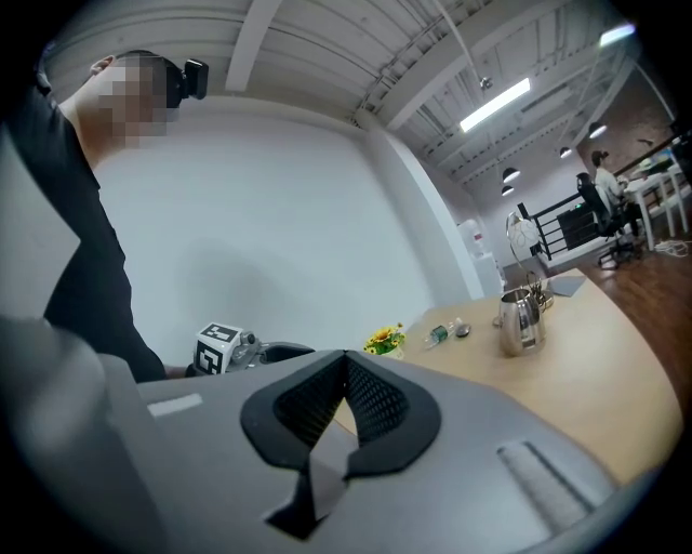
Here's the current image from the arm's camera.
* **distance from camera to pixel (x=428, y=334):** 69 cm
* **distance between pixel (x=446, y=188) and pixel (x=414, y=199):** 247 cm
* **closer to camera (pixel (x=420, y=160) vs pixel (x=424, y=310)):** pixel (x=424, y=310)
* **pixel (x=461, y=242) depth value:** 144 cm
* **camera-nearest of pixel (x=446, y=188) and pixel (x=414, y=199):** pixel (x=414, y=199)
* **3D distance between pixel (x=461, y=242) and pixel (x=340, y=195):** 128 cm
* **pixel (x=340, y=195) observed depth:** 104 cm
